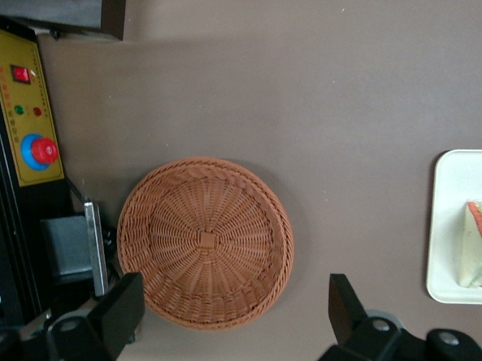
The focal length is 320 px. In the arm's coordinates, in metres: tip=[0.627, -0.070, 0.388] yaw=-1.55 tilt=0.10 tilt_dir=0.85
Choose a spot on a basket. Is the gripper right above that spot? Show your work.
Basket: pixel (205, 243)
Spot straight below the gripper: (269, 190)
Error right in the picture: about -0.116 m
Error up in the picture: about -0.100 m
Picture right, in the arm's axes = (cos(yaw), sin(yaw)) = (cos(-1.55), sin(-1.55)) = (0.021, -1.000)
Picture up, in the arm's axes = (-sin(yaw), cos(yaw)) = (1.000, 0.021)
Move = error right * picture right + error up * picture up = -0.116 * (0.021, -1.000) + (-0.100) * (1.000, 0.021) = (-0.102, 0.114) m
Target = tip + move = (0.627, -0.070) + (-0.102, 0.114) = (0.525, 0.044) m
Length of the move = sqrt((-0.102)^2 + 0.114^2) = 0.153 m
Lined up (within 0.02 m)? 0.153 >= 0.02, so no
